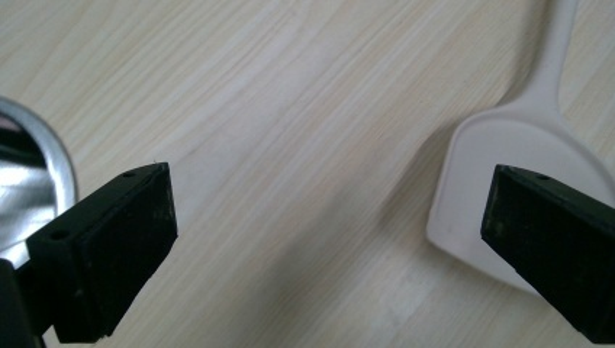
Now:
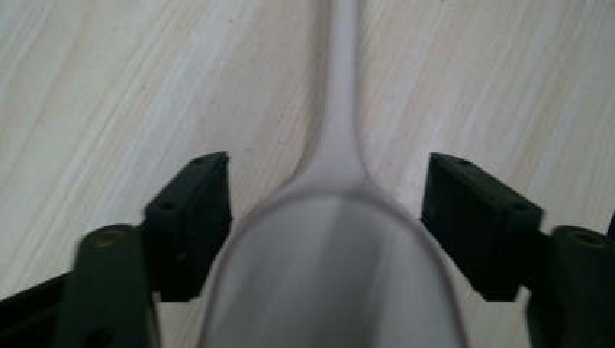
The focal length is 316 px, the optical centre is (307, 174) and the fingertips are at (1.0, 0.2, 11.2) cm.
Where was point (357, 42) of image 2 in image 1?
[574, 15]
